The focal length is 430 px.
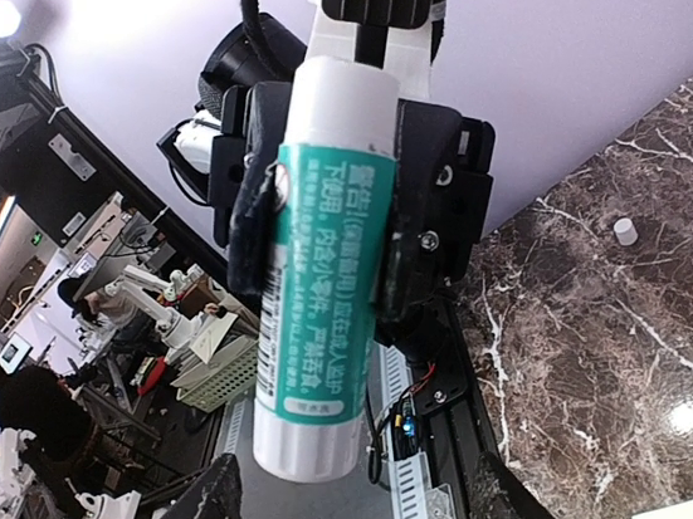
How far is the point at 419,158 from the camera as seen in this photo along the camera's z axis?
10.0 centimetres

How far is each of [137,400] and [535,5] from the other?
11.783ft

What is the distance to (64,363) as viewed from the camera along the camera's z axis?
2.87 m

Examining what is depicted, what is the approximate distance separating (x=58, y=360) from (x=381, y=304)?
12.078 ft

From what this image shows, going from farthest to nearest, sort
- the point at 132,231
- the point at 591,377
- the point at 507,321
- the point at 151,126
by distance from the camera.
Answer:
the point at 132,231, the point at 151,126, the point at 507,321, the point at 591,377

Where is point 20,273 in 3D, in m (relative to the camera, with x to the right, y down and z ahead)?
(-3.909, 0.174, 4.159)

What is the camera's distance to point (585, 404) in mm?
342

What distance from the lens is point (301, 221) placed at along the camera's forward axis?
0.07 meters

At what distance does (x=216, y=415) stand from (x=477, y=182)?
855 millimetres

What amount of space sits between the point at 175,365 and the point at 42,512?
2.44m

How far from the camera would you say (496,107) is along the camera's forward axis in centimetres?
58.8

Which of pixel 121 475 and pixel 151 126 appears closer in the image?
pixel 151 126

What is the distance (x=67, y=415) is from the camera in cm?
206.0

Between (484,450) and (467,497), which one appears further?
(484,450)

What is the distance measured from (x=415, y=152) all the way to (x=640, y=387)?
1.142 feet

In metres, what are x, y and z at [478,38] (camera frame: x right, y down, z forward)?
(0.189, -0.318, 0.544)

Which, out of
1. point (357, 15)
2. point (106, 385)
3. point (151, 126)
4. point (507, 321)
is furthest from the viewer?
point (106, 385)

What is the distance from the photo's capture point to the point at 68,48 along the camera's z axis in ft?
1.74

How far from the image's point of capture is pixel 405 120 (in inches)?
4.59

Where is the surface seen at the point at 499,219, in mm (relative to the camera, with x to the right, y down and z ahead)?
(251, -66, 673)

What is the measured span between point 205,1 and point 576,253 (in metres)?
0.60

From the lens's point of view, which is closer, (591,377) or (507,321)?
(591,377)

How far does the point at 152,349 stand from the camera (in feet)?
9.60
